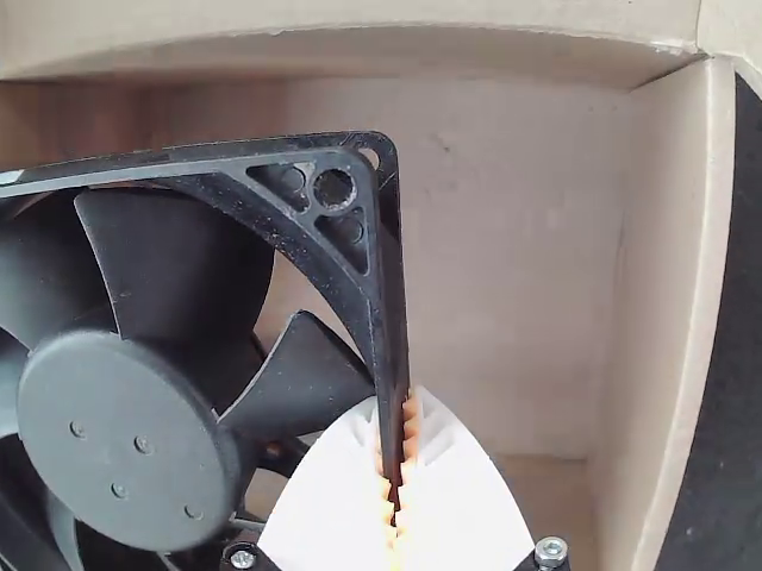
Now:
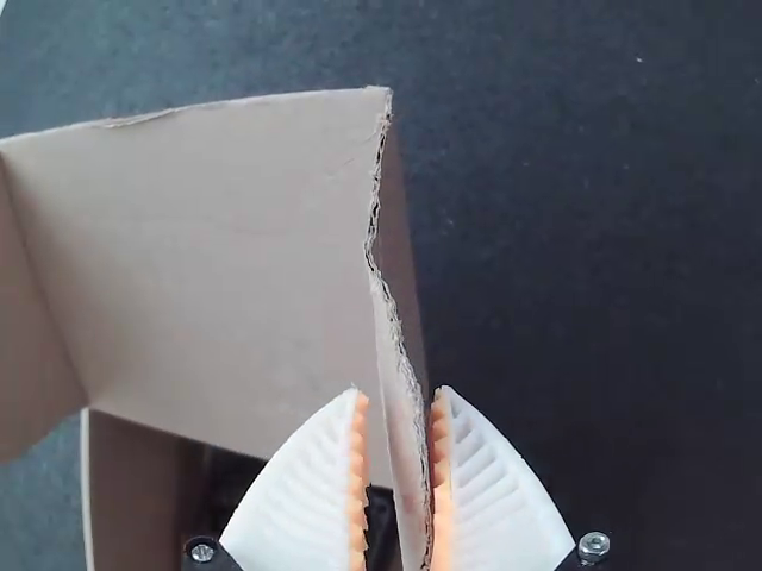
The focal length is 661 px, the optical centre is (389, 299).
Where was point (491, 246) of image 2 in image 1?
out of view
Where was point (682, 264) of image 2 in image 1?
out of view
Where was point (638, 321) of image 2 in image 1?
out of view
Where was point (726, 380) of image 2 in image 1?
out of view
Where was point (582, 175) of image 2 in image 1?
out of view
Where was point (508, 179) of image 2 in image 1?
out of view
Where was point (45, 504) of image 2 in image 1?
out of view
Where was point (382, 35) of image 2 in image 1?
out of view
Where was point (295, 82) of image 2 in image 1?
out of view
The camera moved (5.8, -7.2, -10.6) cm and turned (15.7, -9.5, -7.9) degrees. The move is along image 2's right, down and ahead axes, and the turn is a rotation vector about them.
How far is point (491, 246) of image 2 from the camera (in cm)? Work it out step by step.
In image 1: out of view, so can't triangulate
Depth by eye ≈ 29.4 cm
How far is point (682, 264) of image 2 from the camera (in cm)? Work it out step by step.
In image 1: out of view, so can't triangulate
Depth by eye ≈ 26.0 cm
